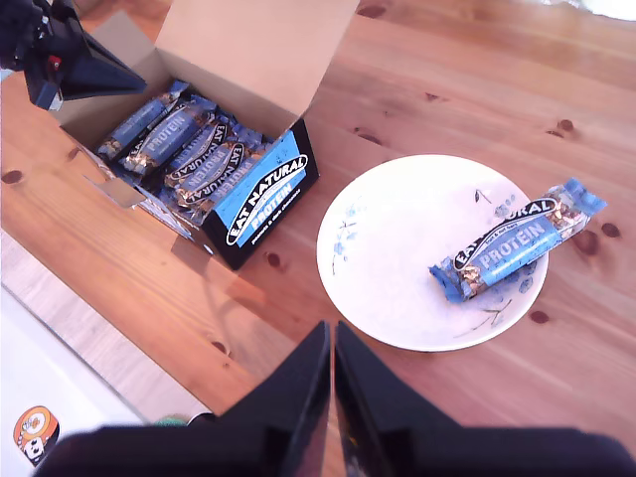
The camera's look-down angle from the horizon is 57°.
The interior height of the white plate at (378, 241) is 3.1 cm.
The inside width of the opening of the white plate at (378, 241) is 18.3 cm.
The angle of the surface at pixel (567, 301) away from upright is 90°.
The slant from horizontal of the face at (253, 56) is 31°.
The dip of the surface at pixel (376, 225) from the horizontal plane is 12°.
